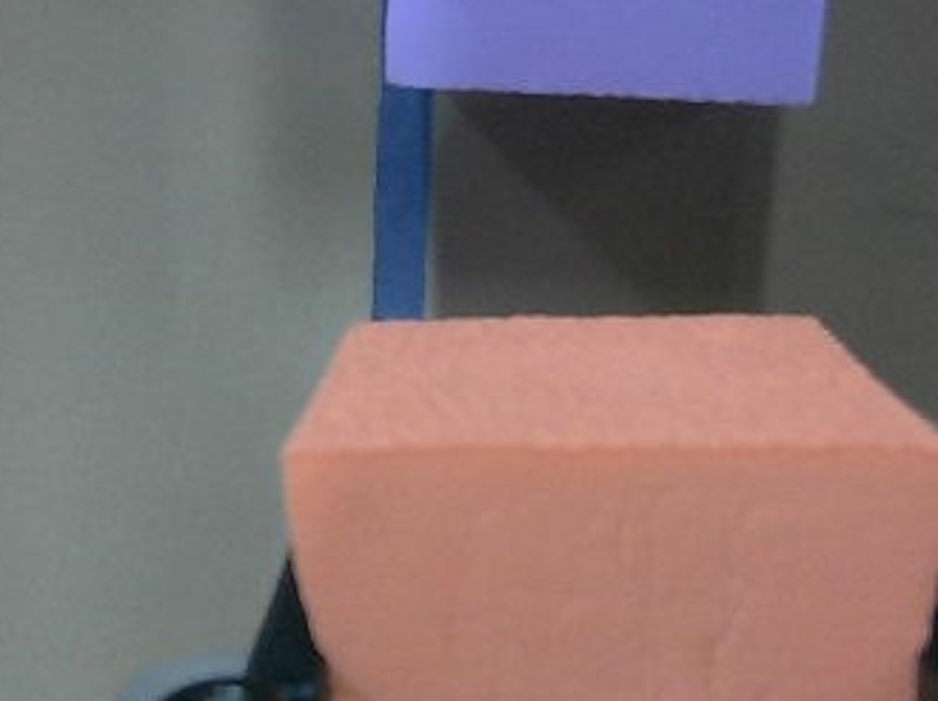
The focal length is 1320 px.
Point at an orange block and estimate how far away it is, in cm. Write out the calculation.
Location: (625, 557)
Edges: (315, 629), (925, 629)
Apparent span = 925 − 315 = 610 px
Real span ≈ 5.7 cm
Distance = focal length × real span / apparent span = 1320 × 5.7 / 610 = 12.3 cm
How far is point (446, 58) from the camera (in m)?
0.16
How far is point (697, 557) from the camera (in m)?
0.12
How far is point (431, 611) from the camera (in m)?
0.12
